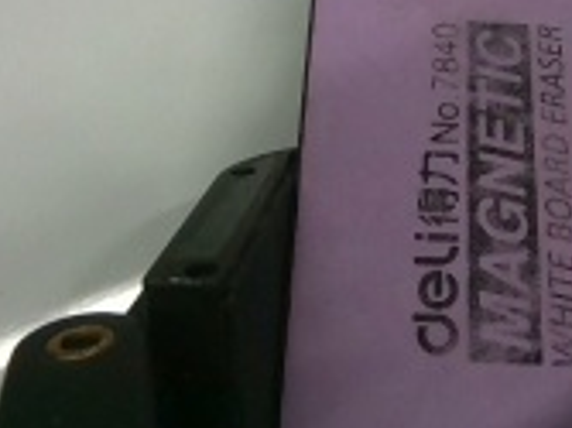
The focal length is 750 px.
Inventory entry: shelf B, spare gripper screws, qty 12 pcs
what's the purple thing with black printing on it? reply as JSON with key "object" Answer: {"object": "whiteboard eraser"}
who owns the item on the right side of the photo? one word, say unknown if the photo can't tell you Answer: Unknown
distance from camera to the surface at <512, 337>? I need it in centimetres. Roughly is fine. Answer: Approximately 8 cm.
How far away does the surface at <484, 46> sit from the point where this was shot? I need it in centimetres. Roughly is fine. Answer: Approximately 9 cm.
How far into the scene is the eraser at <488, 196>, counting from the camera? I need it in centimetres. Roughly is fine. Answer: Approximately 8 cm.
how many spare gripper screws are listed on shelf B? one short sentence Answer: Shelf B lists 12 pcs of spare gripper screws.
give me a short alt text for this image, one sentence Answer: A purple Deli magnetic whiteboard eraser beside a black gripper part, against a pale background.
